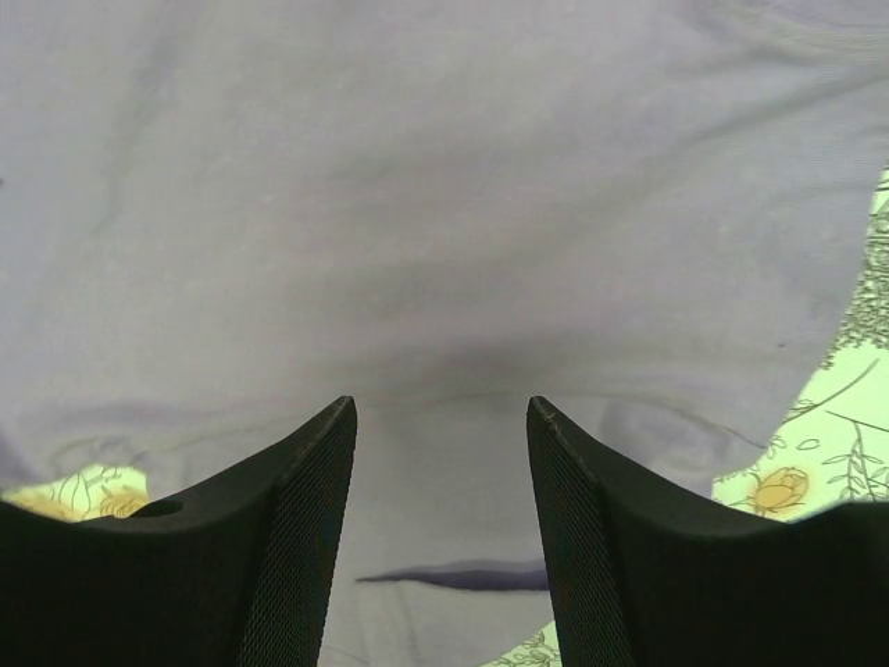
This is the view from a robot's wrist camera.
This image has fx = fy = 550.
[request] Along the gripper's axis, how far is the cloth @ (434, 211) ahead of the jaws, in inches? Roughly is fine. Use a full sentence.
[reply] Along the gripper's pointing direction, the cloth @ (434, 211) lies ahead of the fingertips by 2 inches.
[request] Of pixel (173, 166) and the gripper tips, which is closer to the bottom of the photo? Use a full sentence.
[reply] The gripper tips are nearer the bottom of the photo than pixel (173, 166).
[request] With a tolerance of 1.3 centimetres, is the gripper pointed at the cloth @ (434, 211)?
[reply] no
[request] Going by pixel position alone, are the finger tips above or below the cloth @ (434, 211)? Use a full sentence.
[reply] In the photo, the finger tips are below the cloth @ (434, 211).
